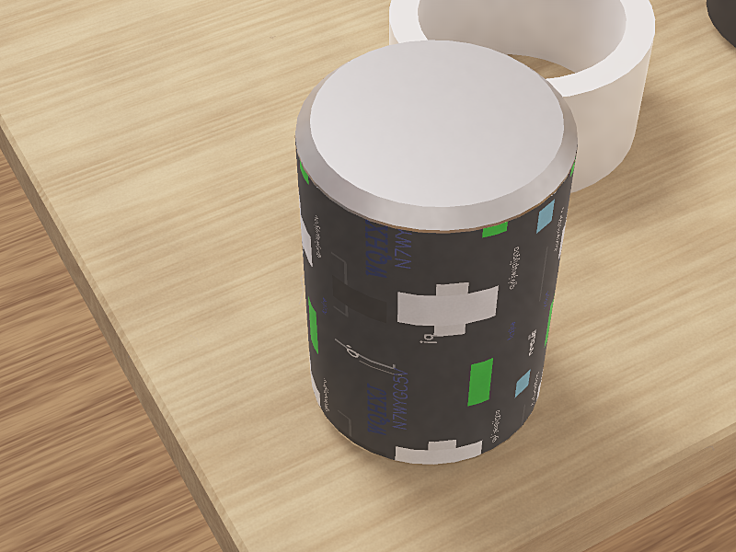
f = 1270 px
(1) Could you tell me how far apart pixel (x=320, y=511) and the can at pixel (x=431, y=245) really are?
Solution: approximately 10.6cm
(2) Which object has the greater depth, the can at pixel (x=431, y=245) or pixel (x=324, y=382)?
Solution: pixel (x=324, y=382)
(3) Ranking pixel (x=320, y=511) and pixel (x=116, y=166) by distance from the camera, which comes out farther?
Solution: pixel (x=116, y=166)
